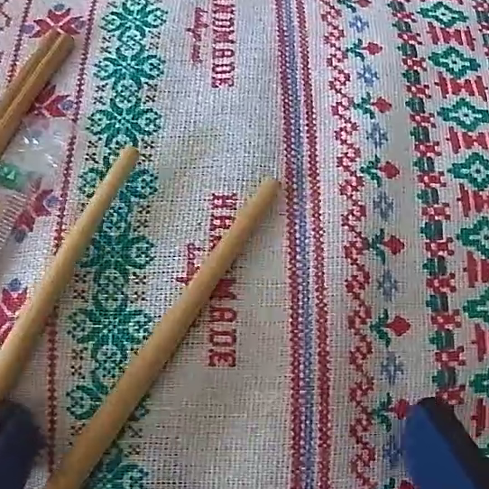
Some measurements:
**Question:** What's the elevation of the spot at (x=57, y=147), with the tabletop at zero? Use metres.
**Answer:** Measured up from the tabletop, the spot at (x=57, y=147) is at 0.000 m.

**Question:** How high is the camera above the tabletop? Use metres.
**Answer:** The lens's height over the tabletop is 0.120 m.

